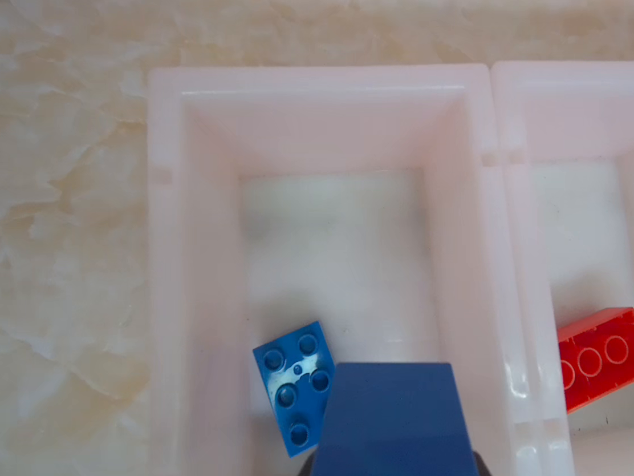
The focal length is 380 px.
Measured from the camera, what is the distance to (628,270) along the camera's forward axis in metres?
0.185

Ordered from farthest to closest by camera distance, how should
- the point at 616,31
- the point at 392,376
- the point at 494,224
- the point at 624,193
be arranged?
1. the point at 616,31
2. the point at 624,193
3. the point at 494,224
4. the point at 392,376

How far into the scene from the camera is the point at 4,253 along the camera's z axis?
0.217m

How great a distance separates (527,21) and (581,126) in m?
0.101

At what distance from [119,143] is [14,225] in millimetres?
60

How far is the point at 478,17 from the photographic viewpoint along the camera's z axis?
0.222m

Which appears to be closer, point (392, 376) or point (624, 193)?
point (392, 376)

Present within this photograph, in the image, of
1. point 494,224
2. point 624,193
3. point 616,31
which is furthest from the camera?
point 616,31

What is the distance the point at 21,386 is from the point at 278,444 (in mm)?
120

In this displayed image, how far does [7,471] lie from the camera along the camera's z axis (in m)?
0.199

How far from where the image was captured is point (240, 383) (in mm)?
179

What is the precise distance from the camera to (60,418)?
0.201 metres

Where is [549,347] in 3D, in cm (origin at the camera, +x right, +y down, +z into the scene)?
(7.8, 3.4, 11.4)

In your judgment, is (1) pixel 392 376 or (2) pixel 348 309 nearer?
(1) pixel 392 376

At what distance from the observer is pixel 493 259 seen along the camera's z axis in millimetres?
122

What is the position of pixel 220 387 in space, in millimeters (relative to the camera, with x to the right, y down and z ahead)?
(-35, 54, 155)

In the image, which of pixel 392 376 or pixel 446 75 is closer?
pixel 392 376

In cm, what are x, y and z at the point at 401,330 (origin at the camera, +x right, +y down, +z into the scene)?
(4.5, 4.5, 19.2)

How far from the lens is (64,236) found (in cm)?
21.6

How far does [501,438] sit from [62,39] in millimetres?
276

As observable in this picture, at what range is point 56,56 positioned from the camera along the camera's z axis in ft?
0.768

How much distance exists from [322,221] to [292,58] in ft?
0.294

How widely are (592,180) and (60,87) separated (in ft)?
0.954
